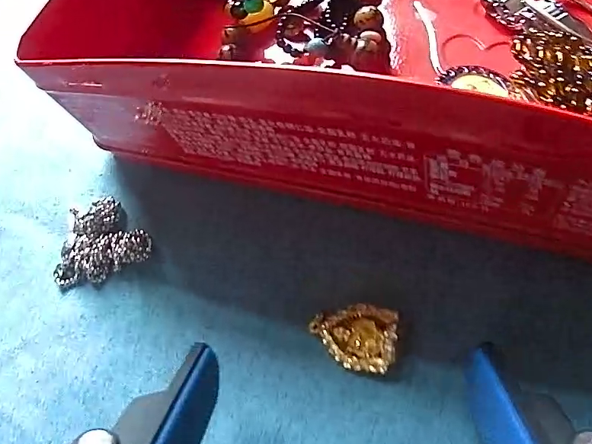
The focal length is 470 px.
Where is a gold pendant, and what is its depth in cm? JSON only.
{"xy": [360, 336], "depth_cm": 13.5}
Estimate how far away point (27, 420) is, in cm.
14.9
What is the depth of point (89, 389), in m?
0.148
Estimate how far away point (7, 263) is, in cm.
17.8
